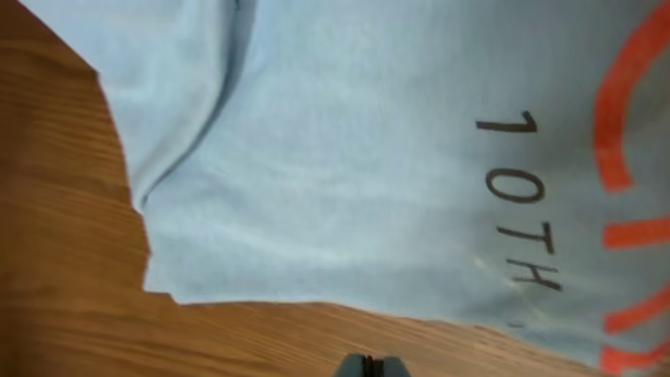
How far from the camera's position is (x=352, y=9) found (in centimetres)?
13.6

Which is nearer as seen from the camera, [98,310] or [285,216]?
[285,216]

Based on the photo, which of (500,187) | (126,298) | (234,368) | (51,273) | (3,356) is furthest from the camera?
(3,356)

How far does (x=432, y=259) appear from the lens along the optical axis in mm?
158

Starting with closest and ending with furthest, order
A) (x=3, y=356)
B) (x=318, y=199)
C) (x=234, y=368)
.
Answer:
(x=318, y=199) < (x=234, y=368) < (x=3, y=356)

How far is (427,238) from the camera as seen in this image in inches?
6.09

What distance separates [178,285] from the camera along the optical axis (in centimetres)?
21.9

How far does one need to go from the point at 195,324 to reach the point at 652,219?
247 mm

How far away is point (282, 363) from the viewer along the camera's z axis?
10.67 inches

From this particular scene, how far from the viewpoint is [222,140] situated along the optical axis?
18.4cm

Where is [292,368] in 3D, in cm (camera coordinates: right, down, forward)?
(-2.2, 9.7, 26.8)

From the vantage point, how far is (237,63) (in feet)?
0.537

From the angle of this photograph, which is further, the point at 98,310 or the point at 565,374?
the point at 98,310

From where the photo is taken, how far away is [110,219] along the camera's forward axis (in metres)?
0.292

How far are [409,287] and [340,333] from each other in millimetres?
86

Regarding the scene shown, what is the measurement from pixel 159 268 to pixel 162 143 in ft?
0.188

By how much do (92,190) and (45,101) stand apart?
53mm

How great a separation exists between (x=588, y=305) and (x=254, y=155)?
118 millimetres

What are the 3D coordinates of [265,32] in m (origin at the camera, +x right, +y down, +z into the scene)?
(-0.021, -0.047, 0.153)

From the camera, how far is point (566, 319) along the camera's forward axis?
0.457 ft

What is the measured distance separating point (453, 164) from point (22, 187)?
0.290 metres

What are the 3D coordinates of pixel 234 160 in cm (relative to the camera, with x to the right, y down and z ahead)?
(-3.6, -1.0, 18.5)

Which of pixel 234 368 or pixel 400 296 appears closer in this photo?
pixel 400 296
